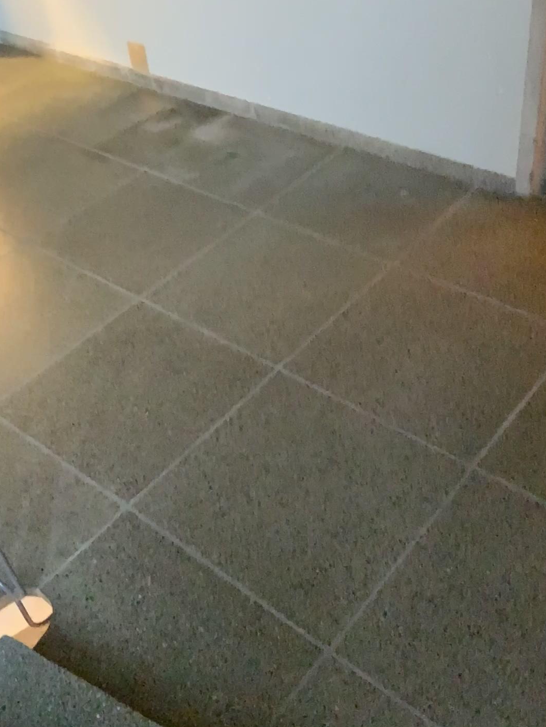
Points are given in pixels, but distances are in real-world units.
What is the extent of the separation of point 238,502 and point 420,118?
6.24 feet

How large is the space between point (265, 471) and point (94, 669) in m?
0.70

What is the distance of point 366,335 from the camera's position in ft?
9.20

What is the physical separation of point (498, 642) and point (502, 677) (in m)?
0.08

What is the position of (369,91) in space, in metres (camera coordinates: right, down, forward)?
(0.42, -1.17, 3.50)

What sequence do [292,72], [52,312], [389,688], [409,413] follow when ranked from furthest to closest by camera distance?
1. [292,72]
2. [52,312]
3. [409,413]
4. [389,688]

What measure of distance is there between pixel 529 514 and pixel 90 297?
1.79 meters

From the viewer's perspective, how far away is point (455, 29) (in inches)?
120

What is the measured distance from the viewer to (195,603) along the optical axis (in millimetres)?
2145

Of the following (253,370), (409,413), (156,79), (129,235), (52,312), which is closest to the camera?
(409,413)

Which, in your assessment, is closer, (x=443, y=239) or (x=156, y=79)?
(x=443, y=239)

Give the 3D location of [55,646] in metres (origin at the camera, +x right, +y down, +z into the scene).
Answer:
(-0.54, 0.70, 2.11)

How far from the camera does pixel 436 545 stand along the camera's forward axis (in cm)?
219

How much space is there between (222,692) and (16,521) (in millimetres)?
816

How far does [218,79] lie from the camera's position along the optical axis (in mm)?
4099

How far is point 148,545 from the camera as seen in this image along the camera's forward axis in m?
2.30

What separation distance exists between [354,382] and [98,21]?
290 cm

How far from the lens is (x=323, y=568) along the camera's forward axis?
7.15ft

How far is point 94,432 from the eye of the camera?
2.63m

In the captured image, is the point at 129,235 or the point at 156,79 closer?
the point at 129,235

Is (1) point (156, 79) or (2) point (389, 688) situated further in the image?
(1) point (156, 79)

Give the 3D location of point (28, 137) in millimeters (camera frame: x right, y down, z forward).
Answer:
(-1247, -1151, 4195)

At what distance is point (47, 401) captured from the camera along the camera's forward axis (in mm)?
2761
